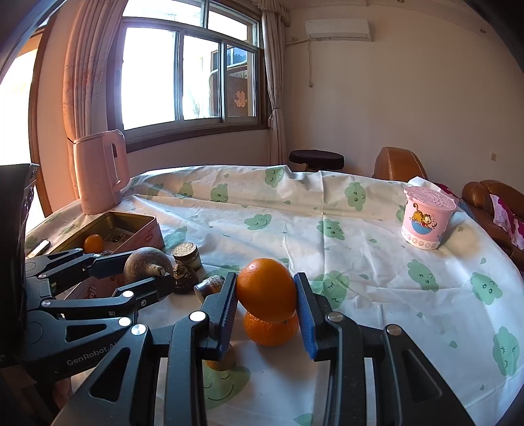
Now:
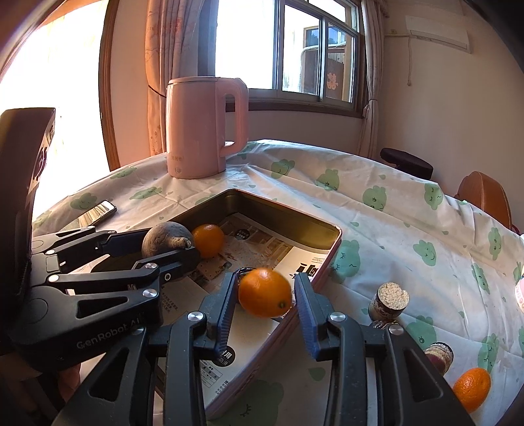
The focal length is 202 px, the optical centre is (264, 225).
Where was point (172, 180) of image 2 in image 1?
[85, 217]
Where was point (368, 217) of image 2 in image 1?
[210, 209]
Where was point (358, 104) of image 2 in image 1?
[262, 116]
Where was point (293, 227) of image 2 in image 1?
[140, 226]
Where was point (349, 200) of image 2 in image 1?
[196, 201]
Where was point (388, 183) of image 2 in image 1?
[231, 179]
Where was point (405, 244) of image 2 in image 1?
[236, 220]
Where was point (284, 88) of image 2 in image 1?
[189, 117]
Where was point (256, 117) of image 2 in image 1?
[163, 149]
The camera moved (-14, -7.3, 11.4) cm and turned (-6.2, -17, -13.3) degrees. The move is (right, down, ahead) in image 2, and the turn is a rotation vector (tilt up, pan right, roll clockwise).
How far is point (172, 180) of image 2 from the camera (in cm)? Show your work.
Match in image 1: (85, 217)
Lens distortion: too large to triangulate
Depth ≈ 38.7 cm
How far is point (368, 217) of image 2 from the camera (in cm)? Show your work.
Match in image 1: (210, 209)
Lens distortion: too large to triangulate
Depth ≈ 28.7 cm
